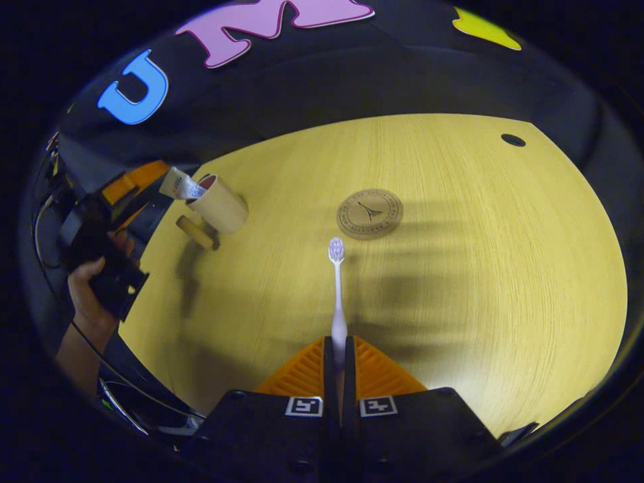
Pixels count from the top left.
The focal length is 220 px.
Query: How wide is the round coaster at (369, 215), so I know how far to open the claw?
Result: About 92 mm.
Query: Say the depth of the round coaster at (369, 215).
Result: About 289 mm.
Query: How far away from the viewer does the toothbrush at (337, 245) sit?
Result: About 197 mm.
